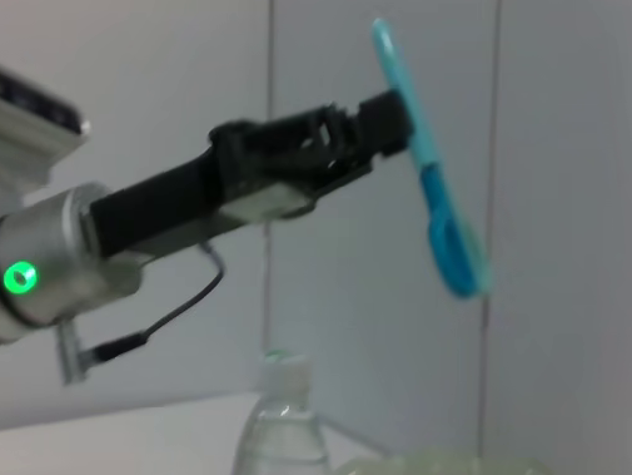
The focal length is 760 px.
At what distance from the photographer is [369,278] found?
31.22 inches

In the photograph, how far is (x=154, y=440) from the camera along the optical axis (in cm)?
80.5

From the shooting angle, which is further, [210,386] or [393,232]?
[210,386]

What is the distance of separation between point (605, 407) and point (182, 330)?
1.734ft

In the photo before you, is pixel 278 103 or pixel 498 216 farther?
pixel 278 103

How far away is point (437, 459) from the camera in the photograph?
62.0cm

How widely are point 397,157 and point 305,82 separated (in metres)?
0.197

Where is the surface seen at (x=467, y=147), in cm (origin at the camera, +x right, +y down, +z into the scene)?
(13.2, -7.9, 66.9)

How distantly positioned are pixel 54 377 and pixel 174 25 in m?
0.433

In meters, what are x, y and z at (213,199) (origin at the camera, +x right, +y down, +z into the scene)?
(-0.051, -0.019, 0.375)

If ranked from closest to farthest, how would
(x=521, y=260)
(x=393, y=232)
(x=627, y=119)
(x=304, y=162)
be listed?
(x=304, y=162), (x=627, y=119), (x=521, y=260), (x=393, y=232)

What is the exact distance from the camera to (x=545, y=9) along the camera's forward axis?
1.952 feet

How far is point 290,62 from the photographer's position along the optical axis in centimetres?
92.0

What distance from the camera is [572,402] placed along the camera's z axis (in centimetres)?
58.1

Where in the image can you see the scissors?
(434, 192)

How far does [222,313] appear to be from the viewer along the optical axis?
3.139 feet

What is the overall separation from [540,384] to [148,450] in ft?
1.309

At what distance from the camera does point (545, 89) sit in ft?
1.958
